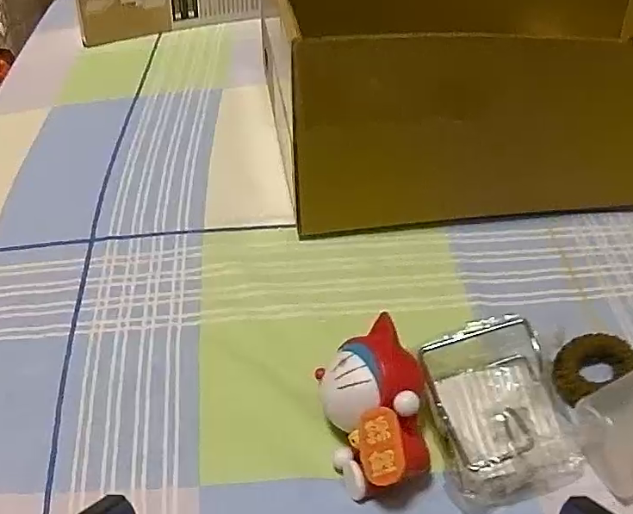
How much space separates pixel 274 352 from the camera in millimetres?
319

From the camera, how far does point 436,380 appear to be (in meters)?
0.274

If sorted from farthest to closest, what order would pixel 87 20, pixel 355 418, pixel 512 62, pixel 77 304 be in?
pixel 87 20 → pixel 77 304 → pixel 512 62 → pixel 355 418

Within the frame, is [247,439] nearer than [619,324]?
Yes

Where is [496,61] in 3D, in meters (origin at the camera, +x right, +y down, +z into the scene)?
(0.089, -0.101, 0.308)

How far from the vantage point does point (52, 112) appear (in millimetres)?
492

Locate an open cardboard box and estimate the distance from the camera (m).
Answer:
(527, 145), 0.351 m

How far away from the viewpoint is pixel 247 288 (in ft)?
1.151

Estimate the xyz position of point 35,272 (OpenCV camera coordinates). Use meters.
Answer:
(-0.169, 0.005, 0.364)

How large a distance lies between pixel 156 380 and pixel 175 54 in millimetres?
353

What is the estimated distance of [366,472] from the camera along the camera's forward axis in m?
0.242

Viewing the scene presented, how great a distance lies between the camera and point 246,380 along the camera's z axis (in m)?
0.306

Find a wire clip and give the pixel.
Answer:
[497, 424]

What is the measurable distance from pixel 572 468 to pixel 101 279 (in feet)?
0.890

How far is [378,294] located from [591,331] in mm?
119

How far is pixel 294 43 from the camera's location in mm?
291

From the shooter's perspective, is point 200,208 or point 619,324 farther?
point 200,208

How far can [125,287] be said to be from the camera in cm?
35.4

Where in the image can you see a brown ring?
(596, 366)

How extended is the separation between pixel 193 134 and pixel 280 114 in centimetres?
9.3
